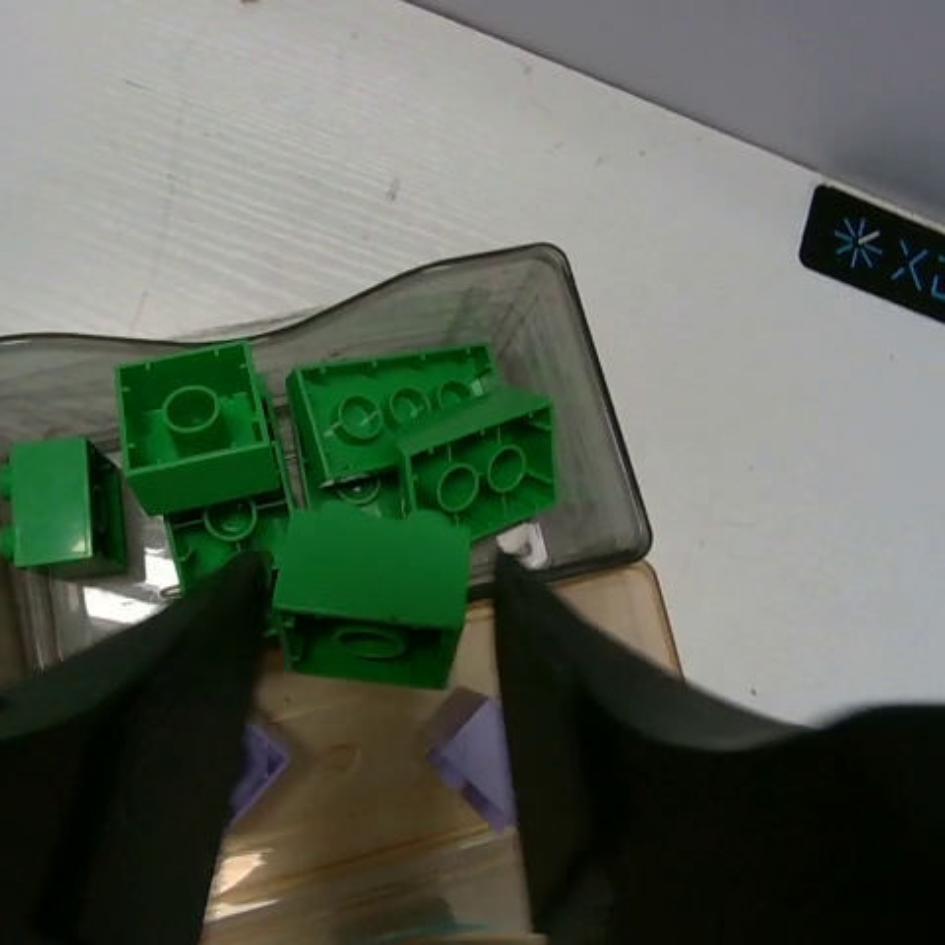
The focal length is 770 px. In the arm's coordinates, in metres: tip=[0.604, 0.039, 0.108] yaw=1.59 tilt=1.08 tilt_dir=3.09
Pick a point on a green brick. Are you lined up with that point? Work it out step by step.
Green brick: pixel (62, 487)
Going straight down, the gripper lands at: (377, 570)
Error right in the image ≈ -0.075 m
Error up in the image ≈ 0.022 m
Image right, in the arm's axes = (cos(yaw), sin(yaw)) = (cos(1.59), sin(1.59)) = (-0.019, 1.000)
Image up, in the arm's axes = (-sin(yaw), cos(yaw)) = (-1.000, -0.019)
Move = error right × image right + error up × image up = -0.075 × (-0.019, 1.000) + 0.022 × (-1.000, -0.019) = (-0.021, -0.075) m
Target = tip + move = (0.604, 0.039) + (-0.021, -0.075) = (0.583, -0.036) m
Distance to move = √((-0.021)² + (-0.075)²) = 0.078 m
Lined up (within 0.02 m)? 0.078 ≥ 0.02, so no
